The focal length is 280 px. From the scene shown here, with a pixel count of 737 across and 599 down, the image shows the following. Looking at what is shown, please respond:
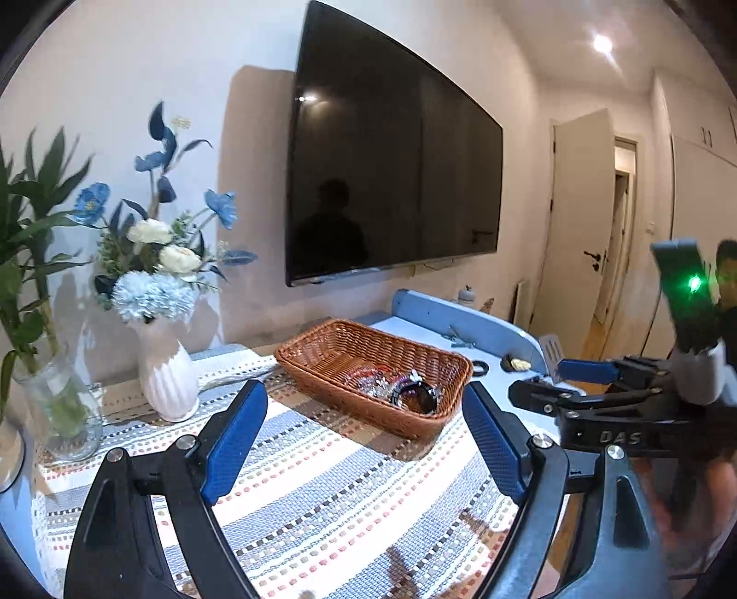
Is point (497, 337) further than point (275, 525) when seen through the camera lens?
Yes

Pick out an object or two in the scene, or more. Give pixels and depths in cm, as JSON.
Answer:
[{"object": "brown wicker basket", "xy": [323, 355], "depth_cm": 52.7}, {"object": "wall TV", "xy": [392, 161], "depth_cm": 53.1}]

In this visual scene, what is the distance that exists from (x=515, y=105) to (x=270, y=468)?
1.923 meters

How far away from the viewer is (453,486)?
0.282 meters

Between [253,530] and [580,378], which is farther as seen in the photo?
[253,530]

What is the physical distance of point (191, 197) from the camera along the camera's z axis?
1.203 ft

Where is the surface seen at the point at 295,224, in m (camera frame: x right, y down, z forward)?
(-0.112, -0.130, 0.420)

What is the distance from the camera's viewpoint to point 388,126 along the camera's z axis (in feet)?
1.622

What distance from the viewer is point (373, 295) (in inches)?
30.30

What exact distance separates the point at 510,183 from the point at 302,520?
1.670 meters

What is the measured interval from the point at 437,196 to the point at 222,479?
0.735 metres

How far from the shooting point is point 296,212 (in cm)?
41.6

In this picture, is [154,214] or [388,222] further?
[388,222]

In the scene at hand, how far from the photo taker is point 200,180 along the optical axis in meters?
0.368

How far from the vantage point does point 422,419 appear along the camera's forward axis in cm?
31.5

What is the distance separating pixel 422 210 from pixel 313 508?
0.631 meters

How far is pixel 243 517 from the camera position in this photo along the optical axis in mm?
220

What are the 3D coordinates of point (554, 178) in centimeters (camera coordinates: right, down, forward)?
(160.9, -110.5, 185.9)
